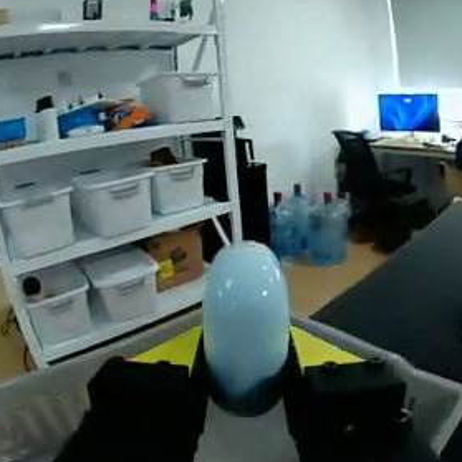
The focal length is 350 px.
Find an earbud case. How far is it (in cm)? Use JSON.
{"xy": [245, 320], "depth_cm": 8.9}
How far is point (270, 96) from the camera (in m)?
2.486
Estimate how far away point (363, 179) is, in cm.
245.6
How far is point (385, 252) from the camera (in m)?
2.327
